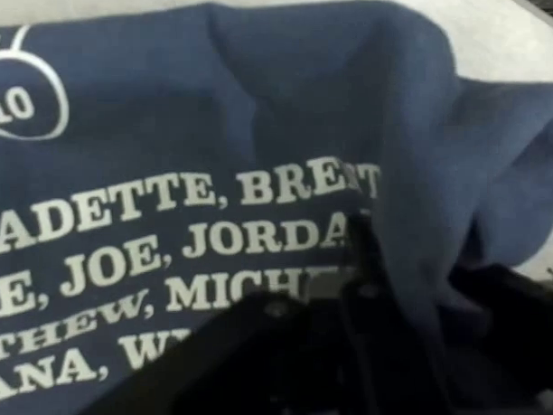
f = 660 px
Depth check: is the surface at (289,322) in front of the surface at (165,7) from the camera's point of view? Return a boolean.
True

Depth check: is the surface at (270,202) in front of the surface at (135,413) from the camera's point of view? Return a boolean.
False

For this image, determine the depth of the surface at (205,288).
177 millimetres

how far away is the surface at (201,254) from the camera in this shot
177 millimetres

How far does the camera sit from the surface at (142,100)?
170 millimetres

